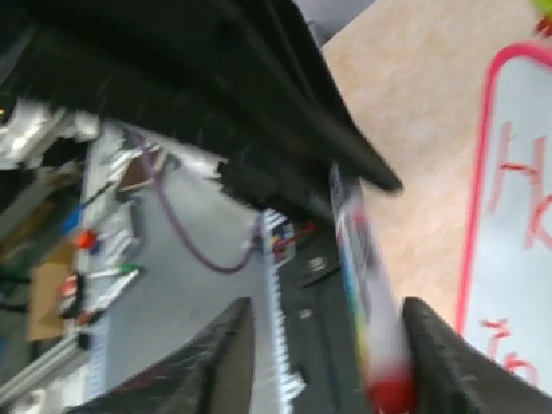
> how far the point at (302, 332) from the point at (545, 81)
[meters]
0.410
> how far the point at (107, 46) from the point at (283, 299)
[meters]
0.512
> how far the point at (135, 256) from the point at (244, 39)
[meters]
0.806
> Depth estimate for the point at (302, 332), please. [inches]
23.4
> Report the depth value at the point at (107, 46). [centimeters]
14.8
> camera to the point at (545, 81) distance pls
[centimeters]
24.0
